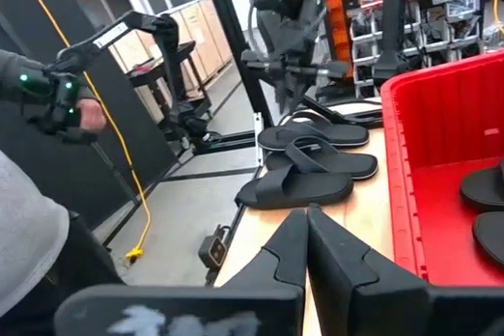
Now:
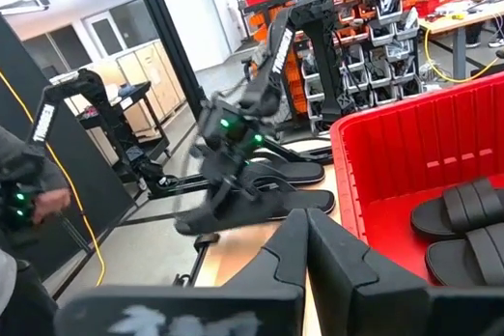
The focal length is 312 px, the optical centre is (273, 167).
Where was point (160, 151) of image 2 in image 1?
[203, 111]
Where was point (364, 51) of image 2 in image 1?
[421, 11]
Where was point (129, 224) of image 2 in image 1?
[173, 180]
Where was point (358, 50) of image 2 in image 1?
[415, 9]
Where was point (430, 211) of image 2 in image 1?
[483, 181]
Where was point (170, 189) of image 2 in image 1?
[213, 146]
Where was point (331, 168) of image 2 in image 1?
[377, 131]
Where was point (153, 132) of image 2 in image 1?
[196, 93]
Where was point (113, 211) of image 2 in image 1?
[158, 167]
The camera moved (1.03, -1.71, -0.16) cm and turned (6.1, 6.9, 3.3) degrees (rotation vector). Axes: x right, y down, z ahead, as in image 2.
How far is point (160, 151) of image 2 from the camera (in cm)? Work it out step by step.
Same point in image 1: (203, 111)
Lens distortion: small
Without the rotation = (203, 111) rotated by (-6.1, -6.9, -3.3) degrees = (161, 149)
Parallax in y = 149 - 151 = -2 px, too small to triangulate
Depth ≈ 325.9 cm
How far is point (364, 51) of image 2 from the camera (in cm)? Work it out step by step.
Same point in image 1: (421, 11)
Lens distortion: small
Without the rotation = (421, 11) rotated by (-6.1, -6.9, -3.3) degrees = (364, 50)
Parallax in y = 50 - 51 = -1 px, too small to triangulate
Depth ≈ 226.5 cm
